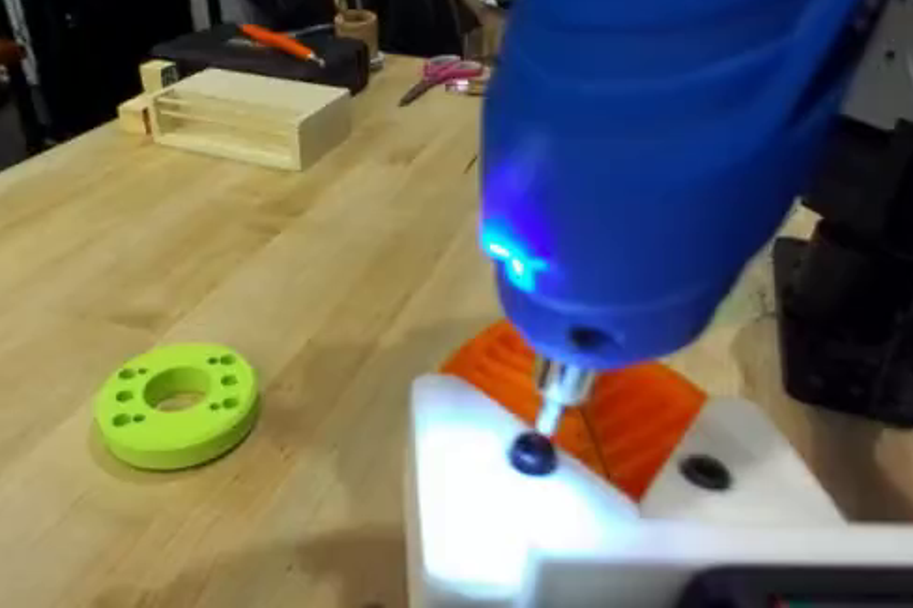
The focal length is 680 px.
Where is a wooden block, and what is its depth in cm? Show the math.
Pixel: (270, 122)
Edges: (153, 104), (349, 134)
Span in pixels = sqrt((349 - 153)**2 + (134 - 104)**2) = 198 px
Actual span ~ 21.3 cm
Depth = focal length * actual span / span in pixels = 680 * 21.3 / 198 = 73.2 cm
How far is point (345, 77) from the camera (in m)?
0.846
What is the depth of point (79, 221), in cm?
59.3
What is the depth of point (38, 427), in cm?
38.7
